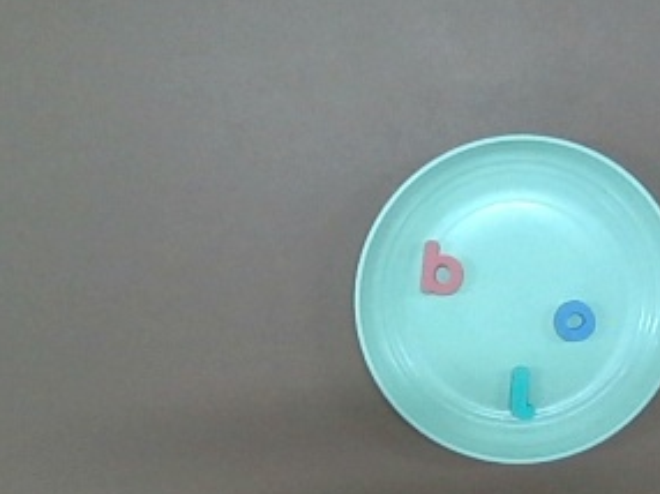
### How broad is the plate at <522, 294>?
19.5 cm

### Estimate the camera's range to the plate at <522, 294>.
55.4 cm

